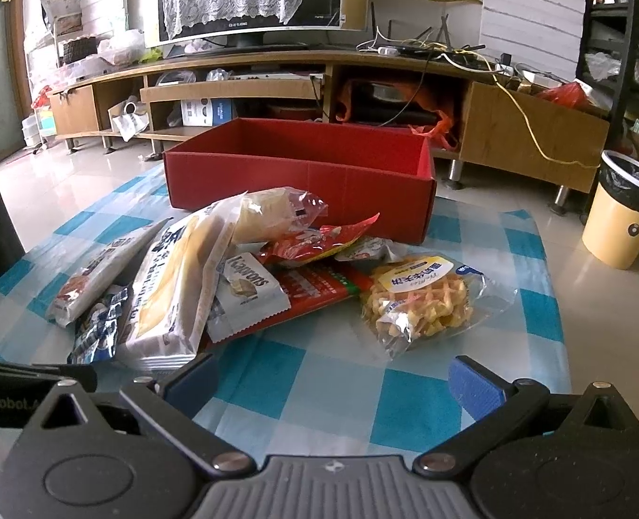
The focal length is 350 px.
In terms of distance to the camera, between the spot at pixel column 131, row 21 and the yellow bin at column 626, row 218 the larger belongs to the spot at pixel column 131, row 21.
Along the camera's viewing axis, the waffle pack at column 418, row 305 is 22.4 cm out.
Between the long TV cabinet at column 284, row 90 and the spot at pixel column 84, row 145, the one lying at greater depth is the spot at pixel column 84, row 145.
